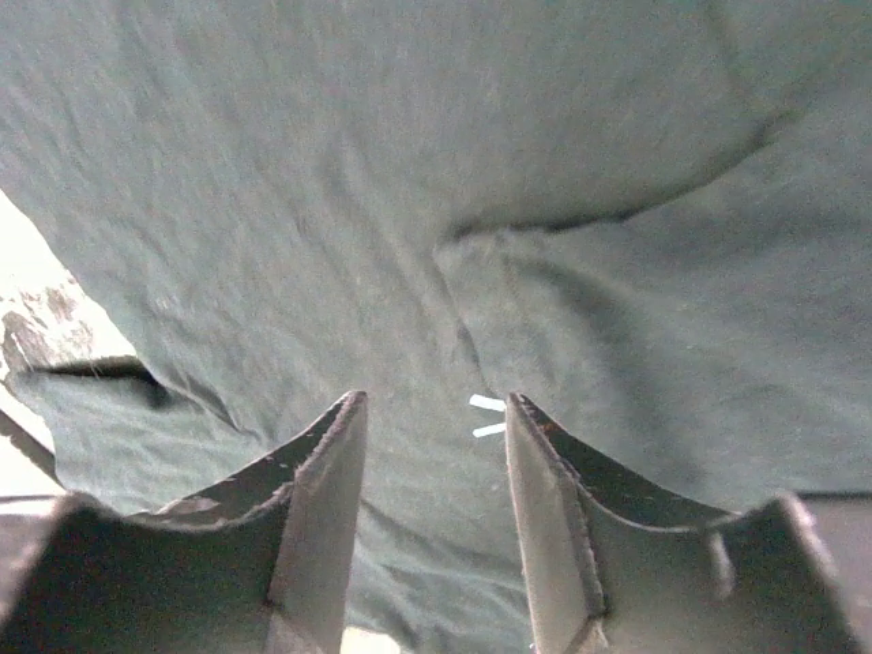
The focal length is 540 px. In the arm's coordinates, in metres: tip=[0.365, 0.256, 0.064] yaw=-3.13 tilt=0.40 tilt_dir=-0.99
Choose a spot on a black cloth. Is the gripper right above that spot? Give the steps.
Black cloth: at (594, 207)
Going straight down, the gripper lands at: (468, 315)
Offset right in the image ~ 0.038 m
Offset up in the image ~ 0.042 m
Image right, in the arm's axes = (cos(yaw), sin(yaw)) = (cos(-3.13), sin(-3.13)) = (-1.000, -0.012)
Image up, in the arm's axes = (-sin(yaw), cos(yaw)) = (0.012, -1.000)
Move = offset right * image right + offset up * image up = 0.038 * (-1.000, -0.012) + 0.042 * (0.012, -1.000) = (-0.037, -0.042) m
Target = tip + move = (0.365, 0.256) + (-0.037, -0.042) = (0.328, 0.214) m
Distance to move = sqrt((-0.037)**2 + (-0.042)**2) = 0.056 m
Lined up (within 0.02 m)? 0.056 >= 0.02, so no
